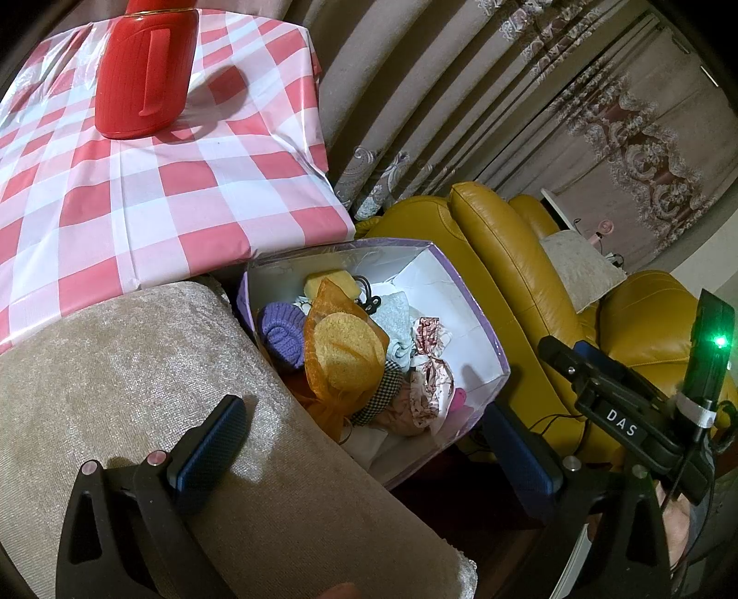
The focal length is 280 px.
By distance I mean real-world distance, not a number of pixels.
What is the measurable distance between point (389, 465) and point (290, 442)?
0.211 meters

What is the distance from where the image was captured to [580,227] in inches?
47.44

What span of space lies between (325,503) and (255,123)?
443 mm

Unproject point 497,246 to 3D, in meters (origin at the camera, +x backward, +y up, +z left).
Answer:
(-0.521, 0.145, -0.272)

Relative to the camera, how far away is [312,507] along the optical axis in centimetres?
9.1

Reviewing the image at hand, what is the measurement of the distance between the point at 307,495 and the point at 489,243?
1.845 feet

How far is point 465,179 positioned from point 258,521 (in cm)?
168.8

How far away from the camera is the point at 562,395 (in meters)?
0.526

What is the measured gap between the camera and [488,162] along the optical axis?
4.438ft

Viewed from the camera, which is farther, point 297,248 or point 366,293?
point 366,293

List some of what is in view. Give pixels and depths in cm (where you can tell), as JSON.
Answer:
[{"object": "purple-rimmed white box", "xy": [480, 318], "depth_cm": 41.3}, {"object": "red jug", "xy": [145, 69]}, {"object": "round yellow sponge", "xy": [348, 350], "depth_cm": 26.3}, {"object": "beige cushion", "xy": [185, 415], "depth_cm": 9.5}, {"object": "red-and-white checked cloth", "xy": [152, 194], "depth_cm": 19.2}]

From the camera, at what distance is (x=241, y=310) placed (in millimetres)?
234

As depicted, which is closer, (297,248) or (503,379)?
(297,248)

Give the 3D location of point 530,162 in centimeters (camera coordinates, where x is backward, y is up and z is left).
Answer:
(-122.7, 87.6, -94.3)

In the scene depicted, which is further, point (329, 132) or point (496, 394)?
point (329, 132)

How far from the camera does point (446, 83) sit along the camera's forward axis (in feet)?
2.132

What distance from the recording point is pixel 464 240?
57.7cm

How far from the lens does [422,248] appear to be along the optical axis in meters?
0.434
